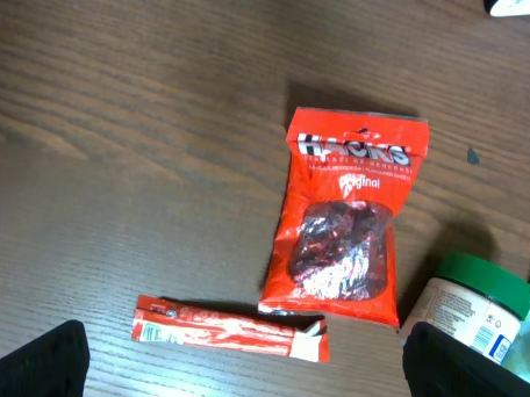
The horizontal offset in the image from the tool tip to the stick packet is 1.1 cm left.
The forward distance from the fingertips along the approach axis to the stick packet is 14.8 cm.
